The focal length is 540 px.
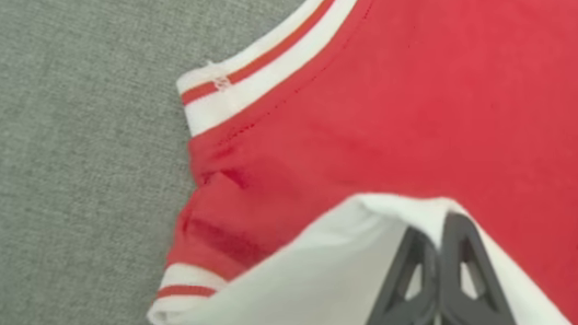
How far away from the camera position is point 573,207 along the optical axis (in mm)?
185

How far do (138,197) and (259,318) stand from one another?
0.174 ft

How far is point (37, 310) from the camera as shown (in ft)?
0.511

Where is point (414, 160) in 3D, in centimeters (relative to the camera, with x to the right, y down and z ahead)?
(4.2, -0.1, 17.8)

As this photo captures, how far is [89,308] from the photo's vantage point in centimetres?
15.7

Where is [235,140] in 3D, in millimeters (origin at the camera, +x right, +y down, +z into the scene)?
(-15, -6, 169)

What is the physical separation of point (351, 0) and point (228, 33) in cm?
4.5

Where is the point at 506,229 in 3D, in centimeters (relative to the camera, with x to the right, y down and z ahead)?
(7.5, 2.4, 17.8)

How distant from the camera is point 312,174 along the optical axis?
17.0 cm

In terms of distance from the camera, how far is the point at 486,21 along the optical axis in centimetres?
20.1

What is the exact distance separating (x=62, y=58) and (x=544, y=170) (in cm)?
16.1

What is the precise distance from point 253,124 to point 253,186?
0.064 ft

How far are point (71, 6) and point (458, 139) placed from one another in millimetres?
127

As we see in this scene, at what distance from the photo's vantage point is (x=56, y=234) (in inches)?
6.31

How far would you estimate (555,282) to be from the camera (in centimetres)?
17.6

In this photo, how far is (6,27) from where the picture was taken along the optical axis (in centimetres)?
17.2

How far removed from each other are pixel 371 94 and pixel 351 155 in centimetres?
2.4

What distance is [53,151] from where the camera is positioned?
0.165 metres
